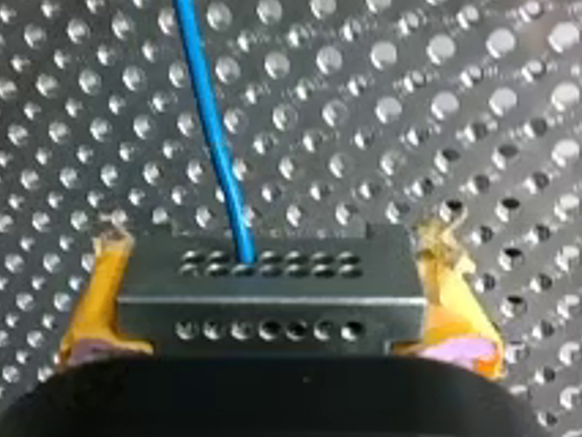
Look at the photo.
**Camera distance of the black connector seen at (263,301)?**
0.11 metres

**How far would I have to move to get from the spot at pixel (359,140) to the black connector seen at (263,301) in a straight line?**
0.24 metres

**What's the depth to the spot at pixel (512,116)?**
0.32 metres

